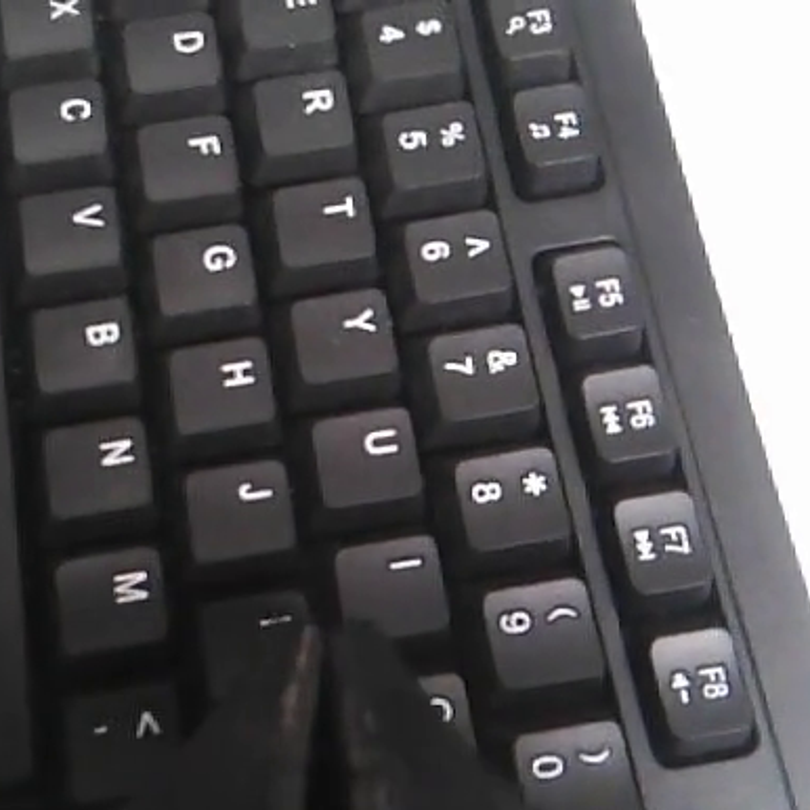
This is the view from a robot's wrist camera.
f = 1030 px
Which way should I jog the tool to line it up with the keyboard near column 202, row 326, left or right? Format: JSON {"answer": "left"}
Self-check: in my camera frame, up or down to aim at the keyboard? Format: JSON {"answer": "up"}
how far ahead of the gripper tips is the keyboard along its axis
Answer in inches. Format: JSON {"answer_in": 2.0}
